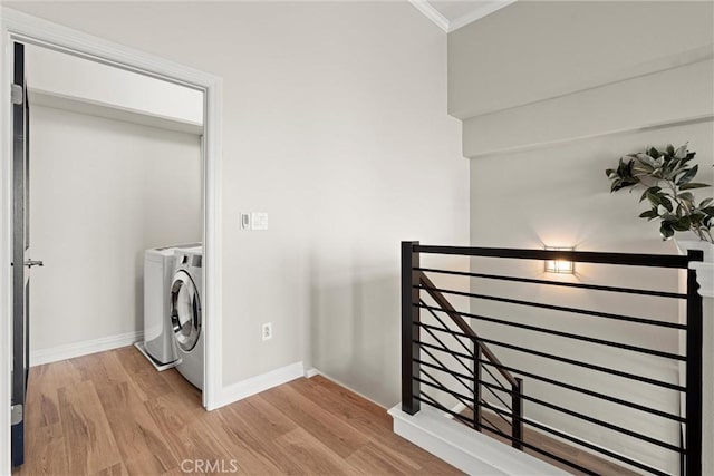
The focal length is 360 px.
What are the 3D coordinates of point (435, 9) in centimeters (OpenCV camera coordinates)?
(73, -214, 339)

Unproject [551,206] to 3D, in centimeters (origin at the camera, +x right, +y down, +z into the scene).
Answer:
(190, -31, 354)

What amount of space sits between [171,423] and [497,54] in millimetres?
3795

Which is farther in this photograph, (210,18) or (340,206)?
(340,206)

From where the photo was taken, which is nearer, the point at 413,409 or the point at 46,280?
the point at 413,409

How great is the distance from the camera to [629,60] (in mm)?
2682

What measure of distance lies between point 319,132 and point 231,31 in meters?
0.78

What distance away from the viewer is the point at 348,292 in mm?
2766

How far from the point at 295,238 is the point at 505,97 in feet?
7.79

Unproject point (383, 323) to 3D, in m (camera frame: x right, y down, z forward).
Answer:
(0.22, 0.73, 3.08)

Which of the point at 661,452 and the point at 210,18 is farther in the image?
the point at 661,452

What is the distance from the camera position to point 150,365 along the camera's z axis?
2764 millimetres

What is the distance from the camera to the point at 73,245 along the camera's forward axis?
3.06m

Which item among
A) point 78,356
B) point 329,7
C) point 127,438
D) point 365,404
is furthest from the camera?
point 78,356

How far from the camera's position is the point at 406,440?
1752 millimetres

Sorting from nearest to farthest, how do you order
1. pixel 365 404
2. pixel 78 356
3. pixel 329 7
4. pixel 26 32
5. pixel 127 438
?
1. pixel 26 32
2. pixel 127 438
3. pixel 365 404
4. pixel 329 7
5. pixel 78 356

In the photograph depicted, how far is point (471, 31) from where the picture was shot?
3516mm

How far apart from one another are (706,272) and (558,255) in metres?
0.40

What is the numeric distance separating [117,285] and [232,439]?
2.27 meters

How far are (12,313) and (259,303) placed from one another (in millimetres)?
1112

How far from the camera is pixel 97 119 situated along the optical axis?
3.16 m

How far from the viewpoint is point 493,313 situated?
3984mm

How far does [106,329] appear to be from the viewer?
10.5ft
